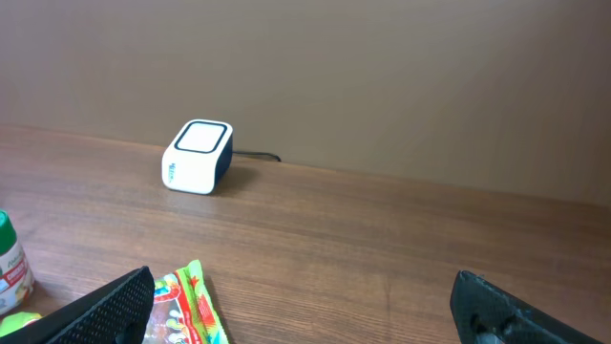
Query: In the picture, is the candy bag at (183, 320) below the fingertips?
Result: Yes.
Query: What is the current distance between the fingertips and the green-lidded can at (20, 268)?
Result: Looks like 33.2 centimetres.
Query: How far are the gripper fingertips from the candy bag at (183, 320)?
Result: It measures 21.1 centimetres.
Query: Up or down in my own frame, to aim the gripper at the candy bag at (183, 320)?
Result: Move the gripper down.
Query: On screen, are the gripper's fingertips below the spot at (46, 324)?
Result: No.
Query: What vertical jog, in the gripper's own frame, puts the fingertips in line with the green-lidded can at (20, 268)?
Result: Move the gripper 13.1 centimetres down.
